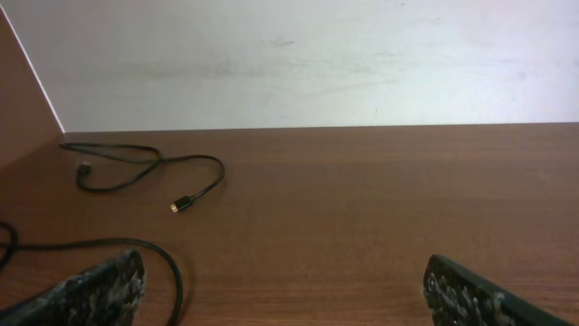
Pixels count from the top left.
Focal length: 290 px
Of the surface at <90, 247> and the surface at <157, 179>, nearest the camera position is the surface at <90, 247>.
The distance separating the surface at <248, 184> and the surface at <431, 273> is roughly 37.3 cm.
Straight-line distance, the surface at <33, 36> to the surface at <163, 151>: 34.9 cm.
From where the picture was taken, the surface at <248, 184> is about 45.1 cm away.
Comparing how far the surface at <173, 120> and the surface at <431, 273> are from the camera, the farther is the surface at <173, 120>.
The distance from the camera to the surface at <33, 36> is 57.4 cm.
